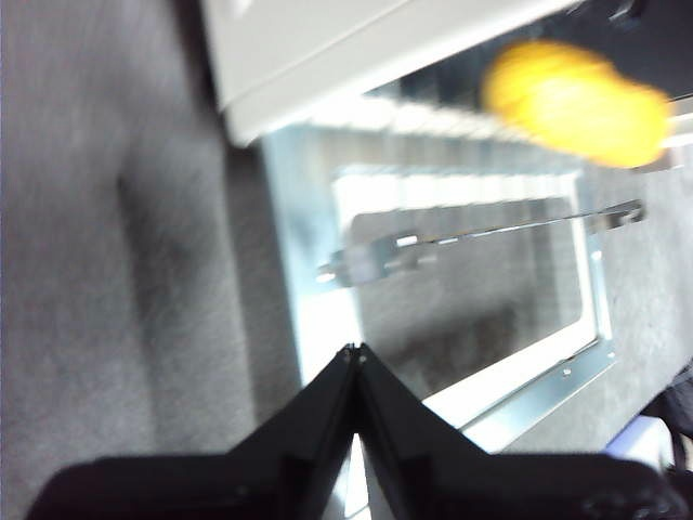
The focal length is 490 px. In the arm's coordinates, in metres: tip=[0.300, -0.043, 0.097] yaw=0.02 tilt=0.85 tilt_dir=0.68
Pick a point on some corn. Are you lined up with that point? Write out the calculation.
Corn: pixel (576, 103)
Spot straight below the gripper: (201, 360)
Offset right in the picture: about 0.151 m
Offset up in the picture: about 0.119 m
Picture right, in the arm's axes = (cos(yaw), sin(yaw)) = (cos(0.02), sin(0.02)) = (1.000, 0.020)
Picture up, in the arm's axes = (-sin(yaw), cos(yaw)) = (-0.020, 1.000)
Move = offset right * picture right + offset up * picture up = 0.151 * (1.000, 0.020) + 0.119 * (-0.020, 1.000) = (0.149, 0.122) m
Goal = tip + move = (0.300, -0.043) + (0.149, 0.122) = (0.449, 0.079) m
Length of the move = sqrt(0.149^2 + 0.122^2) = 0.193 m
Lined up (within 0.02 m)? 0.193 >= 0.02, so no
